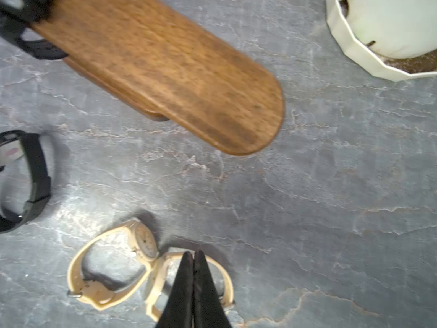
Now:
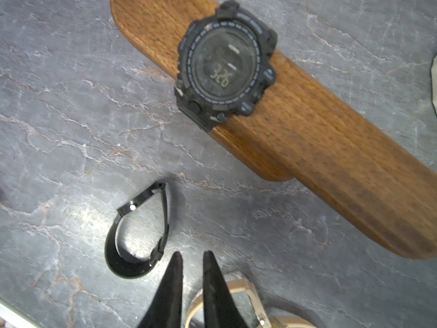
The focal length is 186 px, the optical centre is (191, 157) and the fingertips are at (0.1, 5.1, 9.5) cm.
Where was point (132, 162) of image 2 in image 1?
[8, 119]
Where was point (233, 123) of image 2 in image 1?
[43, 36]
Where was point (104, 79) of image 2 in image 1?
out of view
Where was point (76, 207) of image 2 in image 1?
out of view
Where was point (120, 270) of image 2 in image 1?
out of view
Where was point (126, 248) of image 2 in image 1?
[10, 208]
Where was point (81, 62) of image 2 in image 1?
out of view
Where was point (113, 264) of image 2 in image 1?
out of view
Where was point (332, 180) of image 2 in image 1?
[146, 81]
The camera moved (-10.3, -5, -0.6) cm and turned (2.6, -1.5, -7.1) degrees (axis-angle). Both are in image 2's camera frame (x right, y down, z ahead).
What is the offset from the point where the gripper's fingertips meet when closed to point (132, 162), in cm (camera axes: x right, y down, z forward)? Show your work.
In image 1: (8, 119)
Lens distortion: small
With the camera's turn undone = (8, 119) rotated by (-2.6, 1.5, 7.1) degrees = (25, 107)
Disparity in x = 25 − 132 = -107 px
Pixels from centre = 25 − 191 = -166 px
Depth = (focal length × move right − pixels from centre × move ahead) ÷ disparity = (186 × (-10.3) − (-166) × (-0.6)) ÷ (-107) = (-1915.8 − 99.6) ÷ (-107) = -2015.4 ÷ (-107) = 18.8 cm
Right of the camera = (x − centre x) × depth ÷ focal length = (132 − 191) × 18.8 ÷ 186 = -6.0 cm
Down from the camera = (y − centre y) × depth ÷ focal length = (162 − 157) × 18.8 ÷ 186 = 0.5 cm
From the fingertips = (right, down, depth) − fingertips = (-6.0, 0.5, 18.8) − (0.1, 5.1, 9.5) = (-6.1, -4.6, 9.3) cm
If I closed now, would that point be between the fingertips? no
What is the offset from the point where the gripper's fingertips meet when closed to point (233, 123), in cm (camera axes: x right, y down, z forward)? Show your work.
In image 1: (43, 36)
Lens distortion: small
With the camera's turn undone = (43, 36) rotated by (-2.6, 1.5, 7.1) degrees = (70, 34)
Disparity in x = 70 − 233 = -163 px
Pixels from centre = 70 − 191 = -121 px
Depth = (focal length × move right − pixels from centre × move ahead) ÷ disparity = (186 × (-10.3) − (-121) × (-0.6)) ÷ (-163) = (-1915.8 − 72.6) ÷ (-163) = -1988.4 ÷ (-163) = 12.2 cm
Right of the camera = (x − centre x) × depth ÷ focal length = (233 − 191) × 12.2 ÷ 186 = 2.8 cm
Down from the camera = (y − centre y) × depth ÷ focal length = (123 − 157) × 12.2 ÷ 186 = -2.2 cm
From the fingertips = (right, down, depth) − fingertips = (2.8, -2.2, 12.2) − (0.1, 5.1, 9.5) = (2.7, -7.3, 2.7) cm
If I closed now, would that point be between the fingertips? no
